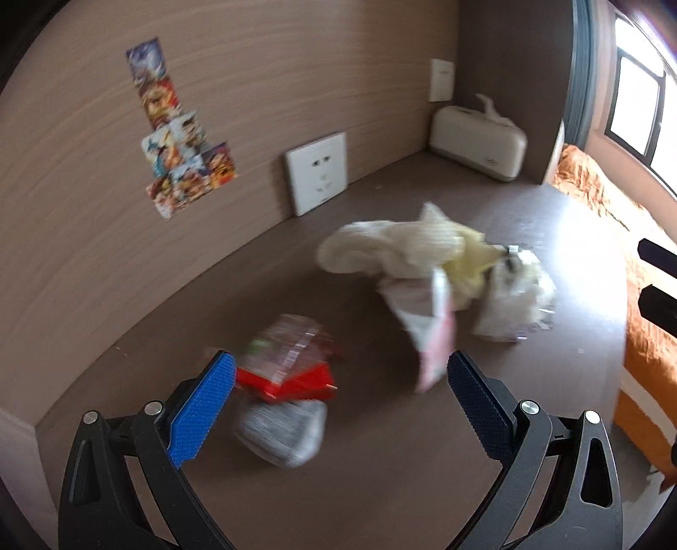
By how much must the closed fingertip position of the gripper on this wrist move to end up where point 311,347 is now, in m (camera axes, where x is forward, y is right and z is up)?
(0.022, -0.016, -0.004)

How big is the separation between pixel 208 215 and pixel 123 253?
3.68 inches

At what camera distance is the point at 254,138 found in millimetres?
214

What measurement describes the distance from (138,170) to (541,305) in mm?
348

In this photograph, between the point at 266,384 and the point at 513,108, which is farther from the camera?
the point at 513,108

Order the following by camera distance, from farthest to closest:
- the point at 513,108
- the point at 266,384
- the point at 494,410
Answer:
1. the point at 513,108
2. the point at 266,384
3. the point at 494,410

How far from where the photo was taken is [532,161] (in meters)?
0.353

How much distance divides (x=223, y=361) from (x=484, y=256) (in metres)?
0.192

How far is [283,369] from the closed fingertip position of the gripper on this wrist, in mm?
34

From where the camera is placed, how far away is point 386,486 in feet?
0.428

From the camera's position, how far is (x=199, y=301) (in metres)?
0.235

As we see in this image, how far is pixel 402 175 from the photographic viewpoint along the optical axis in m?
0.363

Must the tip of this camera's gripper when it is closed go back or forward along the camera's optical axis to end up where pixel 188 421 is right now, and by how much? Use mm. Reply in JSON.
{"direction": "back", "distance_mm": 65}

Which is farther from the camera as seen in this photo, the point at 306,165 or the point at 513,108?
the point at 513,108

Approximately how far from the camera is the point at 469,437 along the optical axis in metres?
0.145

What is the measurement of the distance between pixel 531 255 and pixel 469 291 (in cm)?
7.1

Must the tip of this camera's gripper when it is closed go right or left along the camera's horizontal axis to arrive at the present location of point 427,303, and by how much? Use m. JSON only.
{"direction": "right", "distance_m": 0.059}

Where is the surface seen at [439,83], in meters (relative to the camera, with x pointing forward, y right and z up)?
(0.333, 0.177, 0.352)

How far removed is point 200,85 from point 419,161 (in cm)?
35.7

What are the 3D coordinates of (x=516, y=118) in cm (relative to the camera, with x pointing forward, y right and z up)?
(32.5, 32.9, 30.4)

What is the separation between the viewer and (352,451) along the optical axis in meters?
0.149

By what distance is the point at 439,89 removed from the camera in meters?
0.345

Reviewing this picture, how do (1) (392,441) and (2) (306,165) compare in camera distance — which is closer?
(1) (392,441)

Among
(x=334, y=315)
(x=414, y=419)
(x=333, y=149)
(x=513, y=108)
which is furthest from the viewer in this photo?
(x=513, y=108)

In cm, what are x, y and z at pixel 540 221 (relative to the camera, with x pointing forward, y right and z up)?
(29.1, 29.6, 9.0)

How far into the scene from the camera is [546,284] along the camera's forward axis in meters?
0.172

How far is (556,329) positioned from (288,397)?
0.820ft
